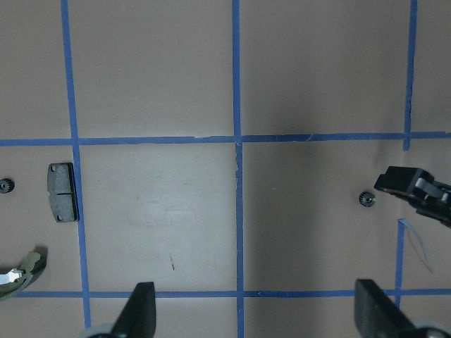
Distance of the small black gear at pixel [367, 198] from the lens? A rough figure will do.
19 inches
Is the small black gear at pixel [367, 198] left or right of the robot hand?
right
